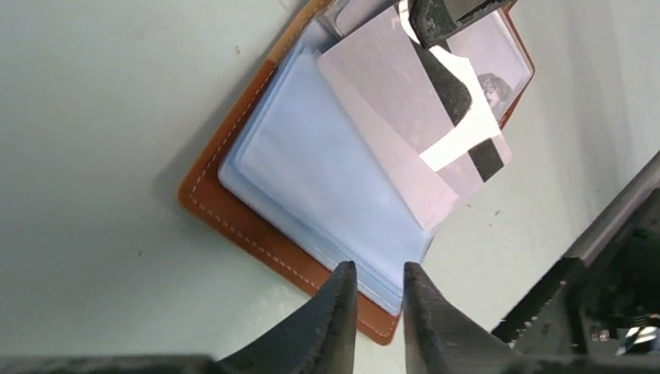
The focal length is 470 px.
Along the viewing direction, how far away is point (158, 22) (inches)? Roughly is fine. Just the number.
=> 6
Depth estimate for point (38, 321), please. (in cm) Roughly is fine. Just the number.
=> 12
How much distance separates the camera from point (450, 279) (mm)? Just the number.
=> 220
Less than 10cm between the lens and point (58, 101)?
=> No
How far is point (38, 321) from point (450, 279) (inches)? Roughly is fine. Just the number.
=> 6
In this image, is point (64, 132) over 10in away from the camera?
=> No
